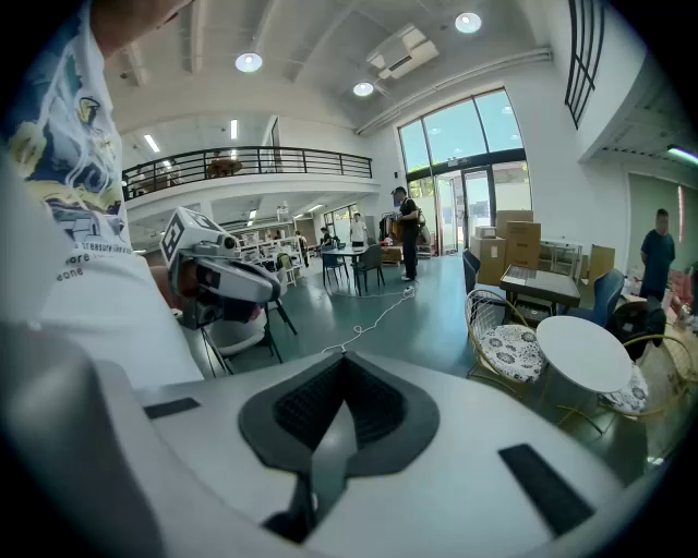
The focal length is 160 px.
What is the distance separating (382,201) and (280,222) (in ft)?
10.50

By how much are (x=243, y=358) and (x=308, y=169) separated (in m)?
4.30

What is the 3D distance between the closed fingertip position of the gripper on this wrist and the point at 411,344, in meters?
1.87

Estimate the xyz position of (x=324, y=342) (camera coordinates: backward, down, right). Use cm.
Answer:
(-188.4, 81.3, -30.2)

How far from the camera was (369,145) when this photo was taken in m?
4.59

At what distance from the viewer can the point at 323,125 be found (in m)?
3.52

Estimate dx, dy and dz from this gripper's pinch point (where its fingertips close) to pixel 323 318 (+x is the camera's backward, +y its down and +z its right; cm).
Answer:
(-225.8, 59.0, -38.0)

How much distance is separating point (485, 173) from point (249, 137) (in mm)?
5738

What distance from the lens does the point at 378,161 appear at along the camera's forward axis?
458.7 cm

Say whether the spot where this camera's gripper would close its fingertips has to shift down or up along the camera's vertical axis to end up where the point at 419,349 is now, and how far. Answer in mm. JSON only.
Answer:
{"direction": "down", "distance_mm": 748}

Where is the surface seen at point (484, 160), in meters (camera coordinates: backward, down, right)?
(-2.818, -2.775, 3.268)

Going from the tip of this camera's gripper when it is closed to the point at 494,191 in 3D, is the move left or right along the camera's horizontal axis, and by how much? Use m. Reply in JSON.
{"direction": "right", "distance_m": 3.510}

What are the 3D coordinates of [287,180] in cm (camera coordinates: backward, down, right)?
(-356.7, -232.8, -152.2)

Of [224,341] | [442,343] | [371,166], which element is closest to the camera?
[224,341]

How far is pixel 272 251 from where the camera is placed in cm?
393.1

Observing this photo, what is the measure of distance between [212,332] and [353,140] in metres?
5.74

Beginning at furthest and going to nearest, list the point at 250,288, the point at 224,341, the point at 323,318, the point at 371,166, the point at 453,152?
the point at 371,166 → the point at 453,152 → the point at 323,318 → the point at 224,341 → the point at 250,288

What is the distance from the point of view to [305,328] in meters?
2.18

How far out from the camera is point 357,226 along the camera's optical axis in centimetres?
385.1

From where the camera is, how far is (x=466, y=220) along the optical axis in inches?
146.31

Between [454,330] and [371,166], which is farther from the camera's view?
[371,166]

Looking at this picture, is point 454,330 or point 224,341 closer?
point 224,341

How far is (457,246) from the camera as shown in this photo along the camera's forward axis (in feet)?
13.39

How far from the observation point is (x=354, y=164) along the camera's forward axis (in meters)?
4.49

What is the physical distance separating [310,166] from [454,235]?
4.31m

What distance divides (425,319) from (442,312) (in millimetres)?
307

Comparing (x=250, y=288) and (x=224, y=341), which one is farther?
(x=224, y=341)
